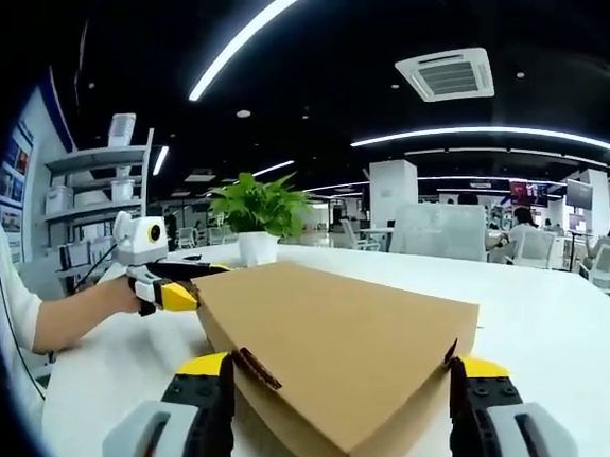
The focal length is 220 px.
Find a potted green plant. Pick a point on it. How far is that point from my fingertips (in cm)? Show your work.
Where the fingertips would meet: at (352, 349), depth ≈ 12.8 cm
Potted green plant: at (258, 212), depth ≈ 68.0 cm
Ahead = object depth − fingertip depth = 68.0 − 12.8 = 55.2 cm
Right of the fingertips ≈ -25.3 cm
Down from the fingertips ≈ -20.3 cm
Distance = √(ahead² + right² + down²) = √(55.2² + (-25.3)² + (-20.3)²) = 64.0 cm
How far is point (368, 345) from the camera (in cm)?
11.7
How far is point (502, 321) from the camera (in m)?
0.290
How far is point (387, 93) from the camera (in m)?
2.259
